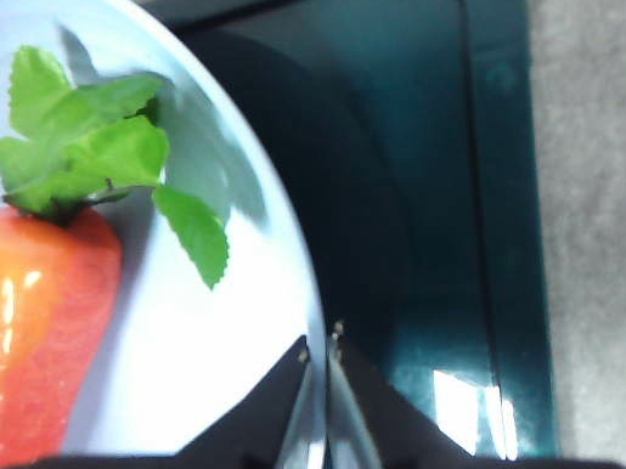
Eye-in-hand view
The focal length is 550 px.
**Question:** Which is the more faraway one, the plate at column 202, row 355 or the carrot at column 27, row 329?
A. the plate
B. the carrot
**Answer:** A.

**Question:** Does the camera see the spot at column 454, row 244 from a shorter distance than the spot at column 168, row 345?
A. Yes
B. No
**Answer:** A.

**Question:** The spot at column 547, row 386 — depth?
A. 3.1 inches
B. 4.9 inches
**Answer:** B.

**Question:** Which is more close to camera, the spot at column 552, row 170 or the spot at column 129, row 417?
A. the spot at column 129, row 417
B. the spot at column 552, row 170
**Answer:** B.

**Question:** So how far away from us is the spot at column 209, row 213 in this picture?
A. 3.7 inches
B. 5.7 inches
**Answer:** B.

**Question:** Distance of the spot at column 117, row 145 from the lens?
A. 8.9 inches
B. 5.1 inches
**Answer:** B.

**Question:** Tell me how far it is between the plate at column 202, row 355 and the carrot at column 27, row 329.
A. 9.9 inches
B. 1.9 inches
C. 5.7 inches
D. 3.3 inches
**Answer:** B.

